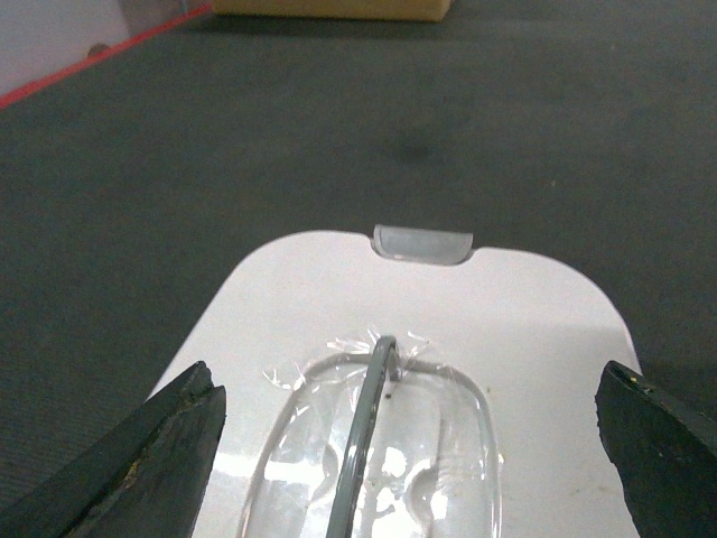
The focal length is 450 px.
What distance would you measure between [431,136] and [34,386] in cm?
38.2

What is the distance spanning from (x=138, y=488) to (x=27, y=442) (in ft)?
0.658

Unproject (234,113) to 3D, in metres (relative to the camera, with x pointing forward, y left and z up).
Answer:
(0.518, 0.152, 0.191)

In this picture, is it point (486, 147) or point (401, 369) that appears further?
point (486, 147)

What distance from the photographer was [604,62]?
0.612 meters

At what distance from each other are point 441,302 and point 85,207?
1.047 feet

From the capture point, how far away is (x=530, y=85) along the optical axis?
55.1cm

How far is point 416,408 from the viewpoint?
8.60 inches

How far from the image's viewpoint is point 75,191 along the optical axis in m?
0.396

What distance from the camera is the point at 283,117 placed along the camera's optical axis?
50.4cm

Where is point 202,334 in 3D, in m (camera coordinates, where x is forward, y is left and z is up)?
(0.218, 0.080, -0.027)

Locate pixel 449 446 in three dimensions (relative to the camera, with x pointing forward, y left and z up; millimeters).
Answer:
(191, -35, -71)

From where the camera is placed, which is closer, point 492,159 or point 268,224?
point 268,224

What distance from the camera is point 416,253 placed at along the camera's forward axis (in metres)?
0.243

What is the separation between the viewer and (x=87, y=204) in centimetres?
37.9

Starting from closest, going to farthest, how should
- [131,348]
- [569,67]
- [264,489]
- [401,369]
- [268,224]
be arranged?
1. [264,489]
2. [401,369]
3. [131,348]
4. [268,224]
5. [569,67]

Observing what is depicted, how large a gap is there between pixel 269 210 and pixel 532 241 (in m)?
0.201

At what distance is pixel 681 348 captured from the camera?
245mm

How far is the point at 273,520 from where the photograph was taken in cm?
16.3

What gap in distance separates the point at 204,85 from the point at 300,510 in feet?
1.901

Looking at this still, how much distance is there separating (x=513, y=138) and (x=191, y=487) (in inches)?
17.27

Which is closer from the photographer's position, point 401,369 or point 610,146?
point 401,369

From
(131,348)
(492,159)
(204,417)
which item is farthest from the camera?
(492,159)
